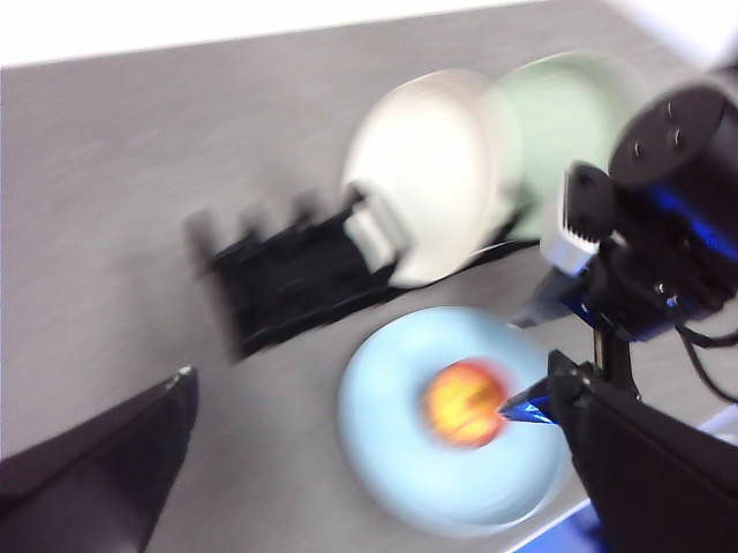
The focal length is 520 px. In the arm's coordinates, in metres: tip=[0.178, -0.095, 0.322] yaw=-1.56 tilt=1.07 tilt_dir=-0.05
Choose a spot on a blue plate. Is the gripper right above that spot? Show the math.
Blue plate: pixel (446, 490)
Going straight down, the gripper lands: below the picture
Gap right in the picture: about 0.094 m
Gap up in the picture: about 0.082 m
Picture right, in the arm's axes = (cos(yaw), sin(yaw)) = (cos(-1.56), sin(-1.56)) = (0.011, -1.000)
Picture up, in the arm's axes = (-sin(yaw), cos(yaw)) = (1.000, 0.011)
Move = gap right * picture right + gap up * picture up = 0.094 * (0.011, -1.000) + 0.082 * (1.000, 0.011) = (0.083, -0.093) m
New position = tip + move = (0.178, -0.095) + (0.083, -0.093) = (0.261, -0.188) m
Distance to move = sqrt(0.083^2 + (-0.093)^2) = 0.125 m
Lined up (within 0.02 m)? 0.125 >= 0.02, so no
